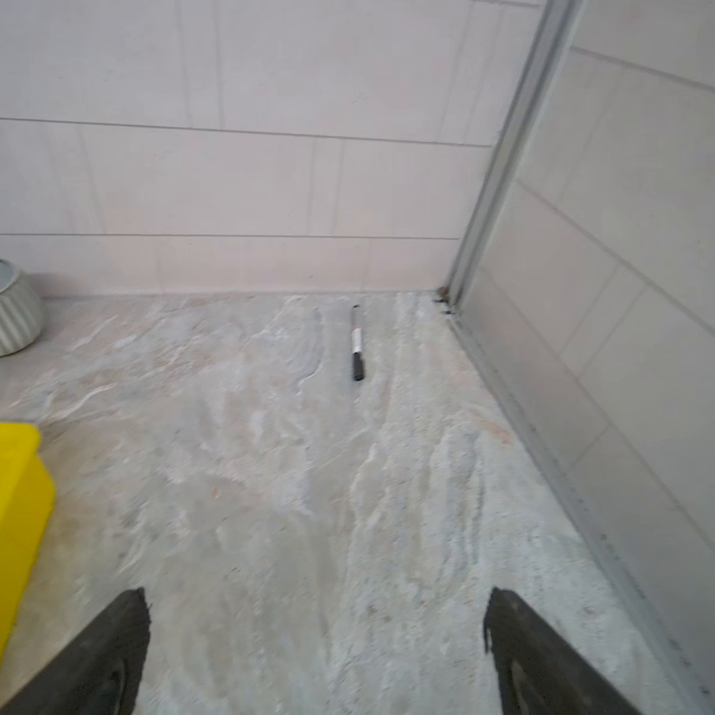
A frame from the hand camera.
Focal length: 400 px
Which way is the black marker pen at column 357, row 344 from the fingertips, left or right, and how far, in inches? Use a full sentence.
The left/right gap between the gripper fingers and the black marker pen at column 357, row 344 measures 2.1 in to the right.
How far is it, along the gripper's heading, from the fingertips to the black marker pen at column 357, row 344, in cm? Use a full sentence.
Along where the gripper points, the separation between its tips and the black marker pen at column 357, row 344 is 41.3 cm.
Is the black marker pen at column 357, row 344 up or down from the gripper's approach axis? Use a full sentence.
In gripper coordinates, pointing straight at the black marker pen at column 357, row 344 requires the gripper to move down.
